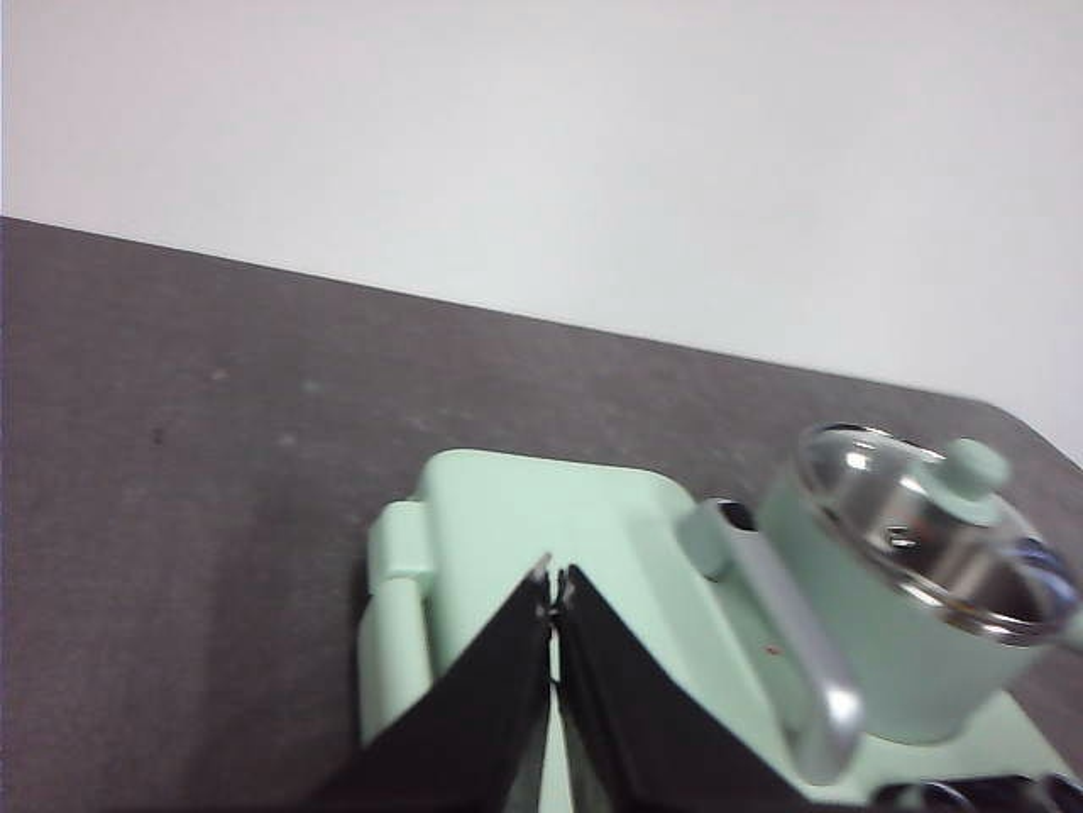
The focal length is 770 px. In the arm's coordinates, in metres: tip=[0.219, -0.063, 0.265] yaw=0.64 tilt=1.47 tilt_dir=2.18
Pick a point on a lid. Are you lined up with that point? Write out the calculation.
Lid: at (916, 508)
Spot straight below the gripper: below the image
Error right in the image ~ 0.217 m
Error up in the image ~ 0.233 m
Image right, in the arm's axes = (cos(yaw), sin(yaw)) = (cos(0.64), sin(0.64)) = (0.802, 0.597)
Image up, in the arm's axes = (-sin(yaw), cos(yaw)) = (-0.597, 0.802)
Move = error right * image right + error up * image up = 0.217 * (0.802, 0.597) + 0.233 * (-0.597, 0.802) = (0.035, 0.316) m
Goal = tip + move = (0.219, -0.063) + (0.035, 0.316) = (0.254, 0.253) m
Distance to move = sqrt(0.035**2 + 0.316**2) = 0.318 m
Lined up (within 0.02 m)? 0.318 >= 0.02, so no
